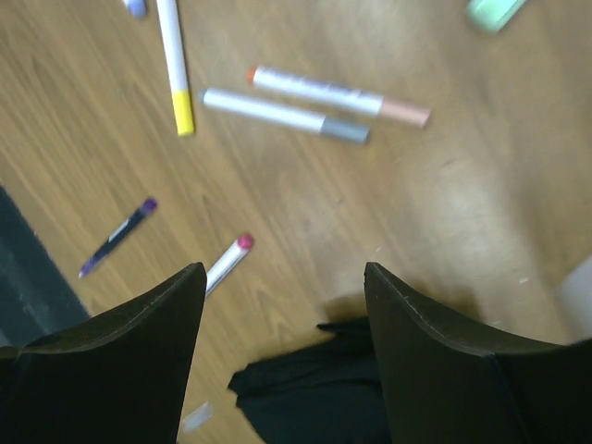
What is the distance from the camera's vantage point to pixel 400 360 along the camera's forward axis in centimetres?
9.7

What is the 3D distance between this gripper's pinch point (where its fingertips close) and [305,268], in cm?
14.4

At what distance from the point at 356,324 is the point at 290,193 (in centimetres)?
11.2

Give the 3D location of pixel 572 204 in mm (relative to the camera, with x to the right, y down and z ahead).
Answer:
(177, -12, 232)

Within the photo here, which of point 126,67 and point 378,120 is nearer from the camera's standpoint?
point 378,120

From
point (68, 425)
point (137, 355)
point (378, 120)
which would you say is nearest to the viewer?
point (68, 425)

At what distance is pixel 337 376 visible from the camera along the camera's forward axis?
0.878 ft

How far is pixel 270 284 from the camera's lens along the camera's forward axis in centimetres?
30.4

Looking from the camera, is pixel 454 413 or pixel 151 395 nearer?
pixel 454 413

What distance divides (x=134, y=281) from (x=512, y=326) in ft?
1.053

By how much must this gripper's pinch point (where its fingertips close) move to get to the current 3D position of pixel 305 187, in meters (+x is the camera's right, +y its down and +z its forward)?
(0.011, -0.047, 0.122)

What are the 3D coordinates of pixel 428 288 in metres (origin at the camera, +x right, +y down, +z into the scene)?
(0.098, 0.048, 0.272)

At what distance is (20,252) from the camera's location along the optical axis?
1.183ft

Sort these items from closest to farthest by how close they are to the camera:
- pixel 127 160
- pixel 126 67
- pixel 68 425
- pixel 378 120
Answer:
pixel 68 425 → pixel 378 120 → pixel 126 67 → pixel 127 160

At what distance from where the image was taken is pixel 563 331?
0.849ft

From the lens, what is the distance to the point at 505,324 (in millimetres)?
267

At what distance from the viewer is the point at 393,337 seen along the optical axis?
10.3cm

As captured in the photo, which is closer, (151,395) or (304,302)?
(151,395)

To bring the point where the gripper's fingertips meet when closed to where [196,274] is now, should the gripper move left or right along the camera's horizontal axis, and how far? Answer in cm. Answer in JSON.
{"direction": "left", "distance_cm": 3.2}

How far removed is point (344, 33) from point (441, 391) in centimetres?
22.5

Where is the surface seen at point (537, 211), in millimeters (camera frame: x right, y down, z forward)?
(159, -8, 238)

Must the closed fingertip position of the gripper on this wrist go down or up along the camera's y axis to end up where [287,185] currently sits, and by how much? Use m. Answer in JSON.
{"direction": "up", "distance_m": 0.048}

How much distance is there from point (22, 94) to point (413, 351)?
1.202 feet

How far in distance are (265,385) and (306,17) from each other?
0.932 ft

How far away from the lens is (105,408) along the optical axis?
7.3 centimetres

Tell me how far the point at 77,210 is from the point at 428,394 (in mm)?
344

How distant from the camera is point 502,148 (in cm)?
23.1
